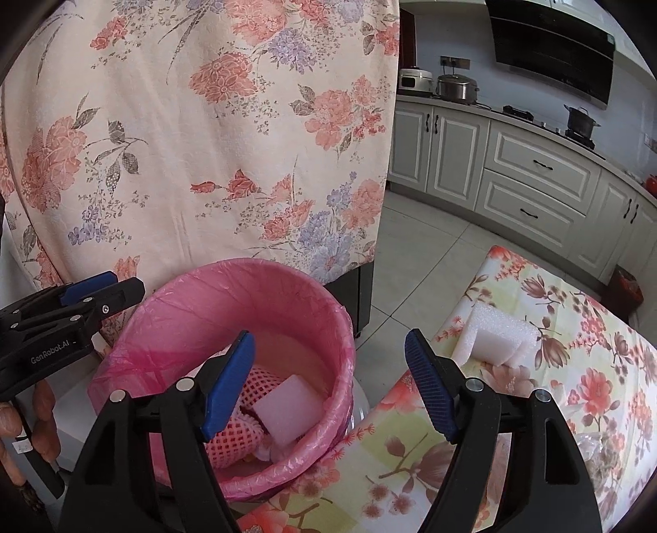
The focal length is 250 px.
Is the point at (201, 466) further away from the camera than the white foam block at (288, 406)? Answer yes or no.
No.
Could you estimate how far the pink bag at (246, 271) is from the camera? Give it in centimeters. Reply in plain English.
The range from the camera to the pink bag at (246, 271) is 27.2 centimeters.
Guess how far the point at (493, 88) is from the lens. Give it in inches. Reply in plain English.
From where the picture was taken, the point at (493, 88) is about 47.3 inches away.
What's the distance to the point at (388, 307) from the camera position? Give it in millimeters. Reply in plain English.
From the lens, the point at (388, 307) is about 1071 millimeters away.
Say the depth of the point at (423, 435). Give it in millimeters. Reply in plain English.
The camera is separated from the point at (423, 435) by 185 millimeters.
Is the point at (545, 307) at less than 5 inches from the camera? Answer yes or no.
No.
